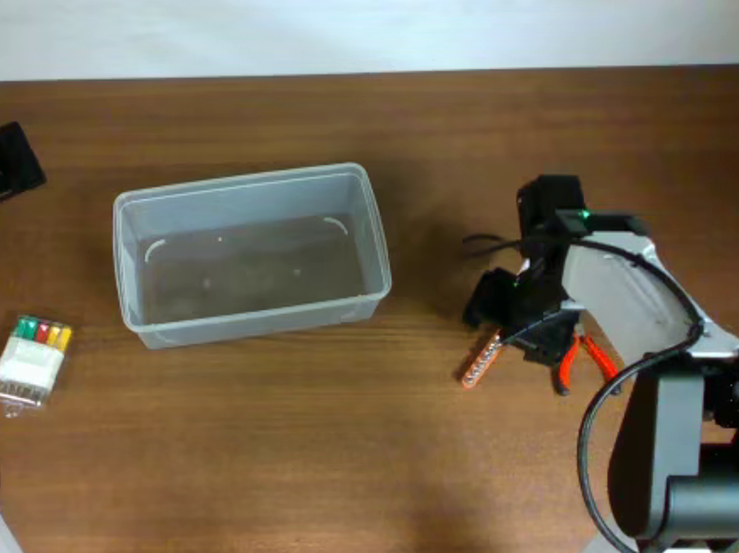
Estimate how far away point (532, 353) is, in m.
0.830
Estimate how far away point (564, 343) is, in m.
0.817
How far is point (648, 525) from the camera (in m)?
0.481
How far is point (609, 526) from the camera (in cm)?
57.9
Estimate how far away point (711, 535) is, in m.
0.488
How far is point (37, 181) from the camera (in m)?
0.749
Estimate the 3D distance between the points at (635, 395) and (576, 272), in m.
0.166
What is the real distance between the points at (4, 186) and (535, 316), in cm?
53.6
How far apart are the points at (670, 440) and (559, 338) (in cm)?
35.4
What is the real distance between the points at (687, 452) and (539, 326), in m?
0.326
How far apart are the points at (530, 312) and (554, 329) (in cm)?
6.2
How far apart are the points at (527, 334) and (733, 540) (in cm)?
34.3
